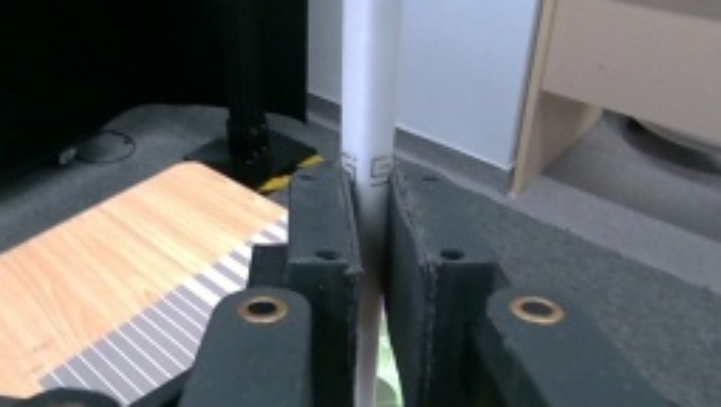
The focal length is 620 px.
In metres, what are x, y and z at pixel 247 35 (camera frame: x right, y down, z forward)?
(-0.307, -0.456, 1.625)

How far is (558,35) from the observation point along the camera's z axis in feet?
4.855

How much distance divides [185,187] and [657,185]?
1.489 metres

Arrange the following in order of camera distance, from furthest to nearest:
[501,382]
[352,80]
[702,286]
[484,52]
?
[484,52] → [702,286] → [352,80] → [501,382]

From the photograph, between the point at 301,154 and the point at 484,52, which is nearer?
the point at 484,52

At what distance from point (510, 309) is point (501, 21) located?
1558 millimetres

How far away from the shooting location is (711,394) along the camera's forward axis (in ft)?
4.027

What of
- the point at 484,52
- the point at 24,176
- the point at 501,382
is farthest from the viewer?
the point at 24,176

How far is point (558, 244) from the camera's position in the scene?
1573 millimetres

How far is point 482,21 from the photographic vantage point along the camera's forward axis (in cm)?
155.6

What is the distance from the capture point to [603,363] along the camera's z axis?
63 millimetres

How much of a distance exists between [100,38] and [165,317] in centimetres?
127.2

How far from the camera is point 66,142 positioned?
1649mm

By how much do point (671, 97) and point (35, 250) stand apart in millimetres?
1302

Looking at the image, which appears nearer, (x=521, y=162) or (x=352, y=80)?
(x=352, y=80)

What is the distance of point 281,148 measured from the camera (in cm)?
189.5

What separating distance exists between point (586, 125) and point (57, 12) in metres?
1.569

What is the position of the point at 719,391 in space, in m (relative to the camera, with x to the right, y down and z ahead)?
(0.676, 0.354, 1.232)

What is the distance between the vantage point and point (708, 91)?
1.331m

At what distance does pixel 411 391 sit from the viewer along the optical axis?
85mm

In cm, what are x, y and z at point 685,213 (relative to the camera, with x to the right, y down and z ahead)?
(85.0, 2.3, 168.2)

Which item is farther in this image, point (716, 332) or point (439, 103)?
point (439, 103)
